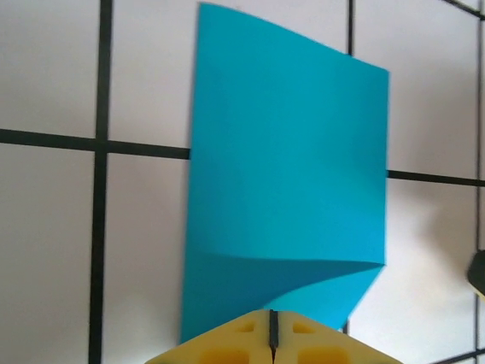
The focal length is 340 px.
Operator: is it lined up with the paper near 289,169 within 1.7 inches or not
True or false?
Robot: True.
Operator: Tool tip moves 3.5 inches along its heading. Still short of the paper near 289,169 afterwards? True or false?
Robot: False.
